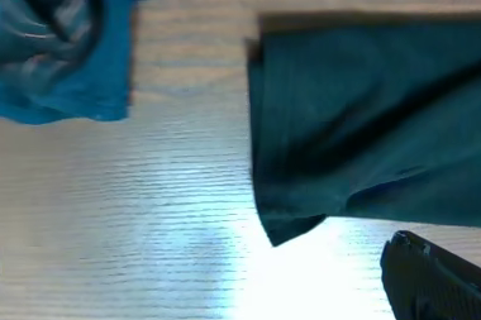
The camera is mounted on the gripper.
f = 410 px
> Sideways distance, fingertips to the black garment near <422, 116>?
A. 5.9 inches to the left
B. 5.9 inches to the right
B.
> How far in the gripper's pointing direction does the black garment near <422, 116> lie beyond the fingertips?
A. 6.5 inches
B. 3.2 inches
C. 13.0 inches
A.
